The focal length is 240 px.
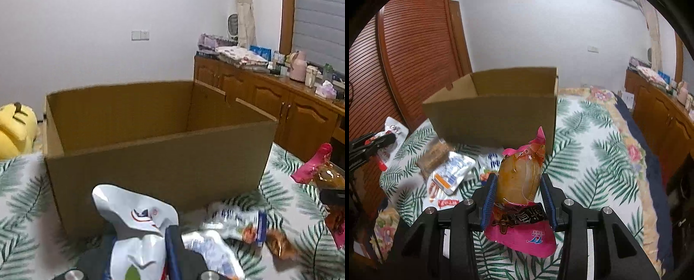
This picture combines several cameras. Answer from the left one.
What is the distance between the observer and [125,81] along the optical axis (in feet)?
7.094

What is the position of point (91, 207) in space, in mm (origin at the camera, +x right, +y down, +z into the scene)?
(-86, 71, 234)

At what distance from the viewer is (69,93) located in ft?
1.285

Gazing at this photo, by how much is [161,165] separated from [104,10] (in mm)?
1989

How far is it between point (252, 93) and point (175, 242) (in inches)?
73.27

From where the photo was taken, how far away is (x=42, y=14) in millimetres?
1528

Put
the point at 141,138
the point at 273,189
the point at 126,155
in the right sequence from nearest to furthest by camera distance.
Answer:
1. the point at 126,155
2. the point at 273,189
3. the point at 141,138

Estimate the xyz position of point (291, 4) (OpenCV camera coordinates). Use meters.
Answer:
(1.082, -1.227, 1.657)

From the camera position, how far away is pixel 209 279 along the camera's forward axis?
7.3 centimetres

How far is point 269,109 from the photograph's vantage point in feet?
5.446

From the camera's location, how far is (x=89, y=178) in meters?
0.217

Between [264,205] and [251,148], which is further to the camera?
[264,205]

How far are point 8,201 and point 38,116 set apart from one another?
73.47 inches

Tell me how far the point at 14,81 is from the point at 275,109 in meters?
2.080

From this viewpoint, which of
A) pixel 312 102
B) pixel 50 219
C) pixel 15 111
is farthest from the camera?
pixel 312 102

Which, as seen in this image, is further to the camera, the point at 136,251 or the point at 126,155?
the point at 126,155

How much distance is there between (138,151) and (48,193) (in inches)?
7.76

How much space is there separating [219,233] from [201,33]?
2.393 metres

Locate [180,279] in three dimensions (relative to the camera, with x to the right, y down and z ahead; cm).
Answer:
(0.4, 5.1, 7.6)

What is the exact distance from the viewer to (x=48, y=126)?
278 millimetres

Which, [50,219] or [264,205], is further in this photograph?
[264,205]

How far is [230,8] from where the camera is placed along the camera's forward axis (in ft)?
7.500

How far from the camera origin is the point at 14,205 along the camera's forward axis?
28.8 cm
